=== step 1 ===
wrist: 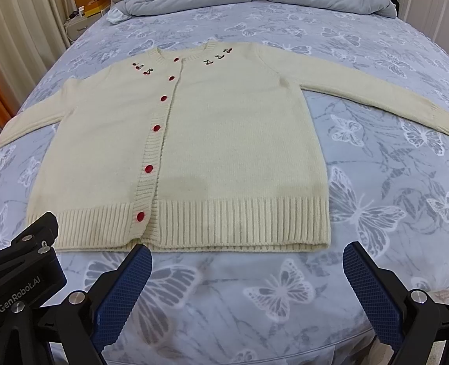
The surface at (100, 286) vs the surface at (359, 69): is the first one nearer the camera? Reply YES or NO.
YES
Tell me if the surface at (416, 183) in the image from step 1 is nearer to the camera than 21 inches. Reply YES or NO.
YES
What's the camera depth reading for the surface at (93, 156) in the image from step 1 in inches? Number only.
14.9
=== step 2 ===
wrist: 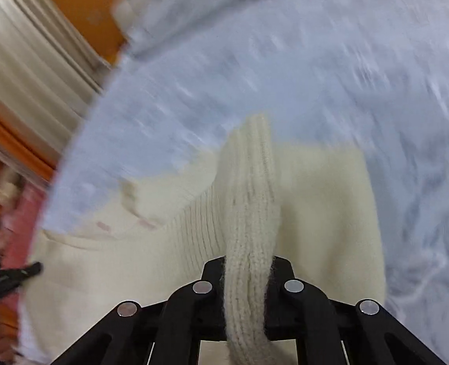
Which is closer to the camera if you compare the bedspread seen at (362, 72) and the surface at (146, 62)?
bedspread seen at (362, 72)
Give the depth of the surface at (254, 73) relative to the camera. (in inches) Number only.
15.7
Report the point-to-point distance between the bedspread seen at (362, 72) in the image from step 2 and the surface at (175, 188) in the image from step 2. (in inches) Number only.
11.9
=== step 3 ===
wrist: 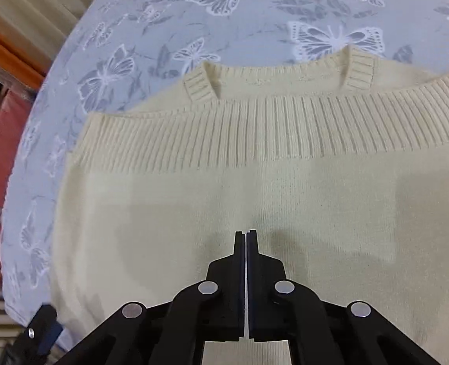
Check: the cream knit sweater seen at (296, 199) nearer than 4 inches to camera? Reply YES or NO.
NO
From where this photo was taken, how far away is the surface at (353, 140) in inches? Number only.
6.3
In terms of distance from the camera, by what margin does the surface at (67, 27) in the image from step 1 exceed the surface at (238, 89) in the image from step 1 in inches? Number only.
36.3
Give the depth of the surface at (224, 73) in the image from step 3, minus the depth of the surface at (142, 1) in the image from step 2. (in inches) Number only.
-43.0
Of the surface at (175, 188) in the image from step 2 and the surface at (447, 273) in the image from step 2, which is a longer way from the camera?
surface at (175, 188) in the image from step 2
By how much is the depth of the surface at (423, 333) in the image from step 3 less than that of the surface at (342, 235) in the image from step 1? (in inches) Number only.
6.8
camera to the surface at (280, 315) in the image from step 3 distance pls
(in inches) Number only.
2.7
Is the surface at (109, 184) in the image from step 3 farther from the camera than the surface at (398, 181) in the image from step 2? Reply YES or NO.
YES
